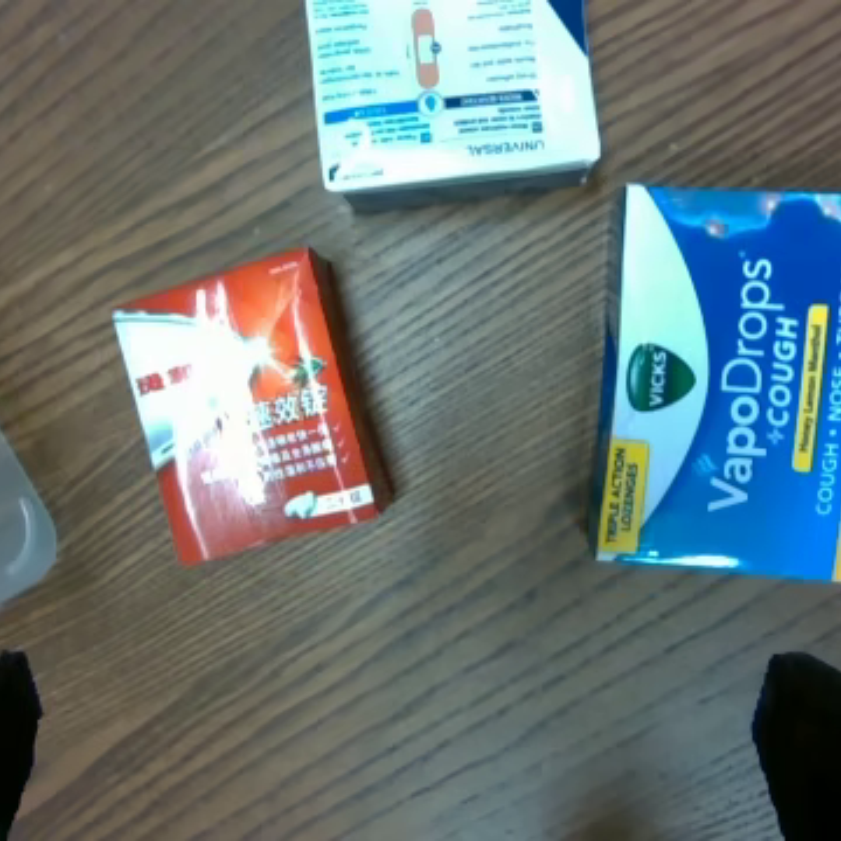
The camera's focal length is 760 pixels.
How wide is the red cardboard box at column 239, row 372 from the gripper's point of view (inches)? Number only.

2.7

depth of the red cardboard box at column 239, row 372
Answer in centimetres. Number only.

23.7

